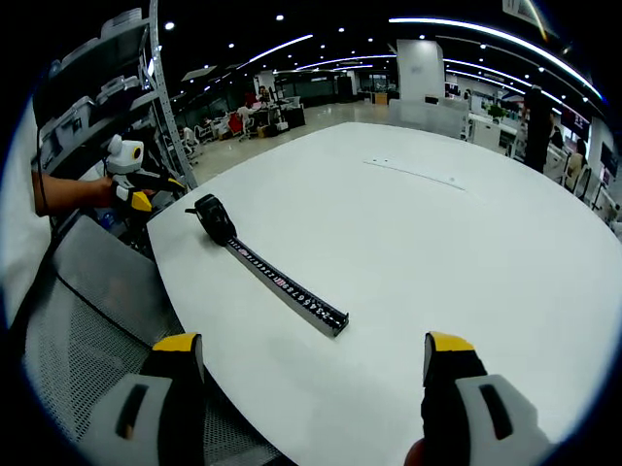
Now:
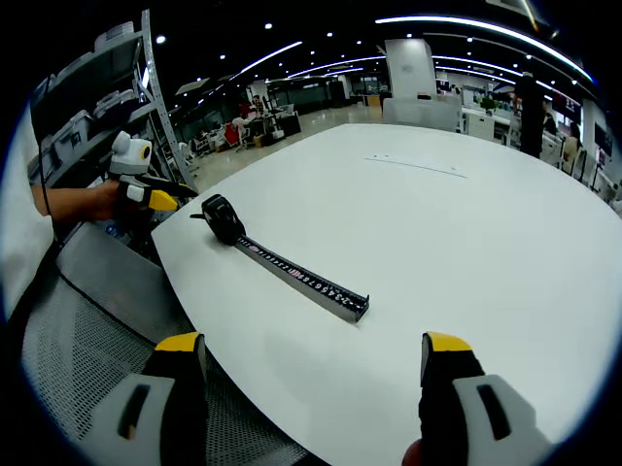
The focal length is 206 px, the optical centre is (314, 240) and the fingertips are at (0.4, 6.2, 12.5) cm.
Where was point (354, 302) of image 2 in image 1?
[334, 318]
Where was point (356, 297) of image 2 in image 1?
[336, 313]
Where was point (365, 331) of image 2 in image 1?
[344, 346]
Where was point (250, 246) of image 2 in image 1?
[239, 248]
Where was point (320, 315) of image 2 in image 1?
[301, 327]
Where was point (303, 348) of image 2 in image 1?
[283, 357]
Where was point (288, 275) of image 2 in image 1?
[273, 283]
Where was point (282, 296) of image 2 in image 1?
[267, 305]
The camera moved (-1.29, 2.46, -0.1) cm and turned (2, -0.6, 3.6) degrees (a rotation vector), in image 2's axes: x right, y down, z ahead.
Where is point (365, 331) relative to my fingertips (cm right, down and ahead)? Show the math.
Same point in image 1: (344, 346)
Lens distortion: too large to triangulate
Estimated depth: about 19.4 cm
Right of the camera: about 5.3 cm
Down from the camera: about 9.5 cm
From the fingertips = (right, down, depth) - fingertips = (5.3, 9.5, 19.4) - (0.4, 6.2, 12.5) = (4.9, 3.3, 6.9) cm
Between the fingers? no
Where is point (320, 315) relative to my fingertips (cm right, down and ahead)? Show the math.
Same point in image 1: (301, 327)
Lens distortion: too large to triangulate
Estimated depth: about 22.1 cm
Right of the camera: about 0.6 cm
Down from the camera: about 8.4 cm
From the fingertips = (right, down, depth) - fingertips = (0.6, 8.4, 22.1) - (0.4, 6.2, 12.5) = (0.2, 2.2, 9.6) cm
Between the fingers? no
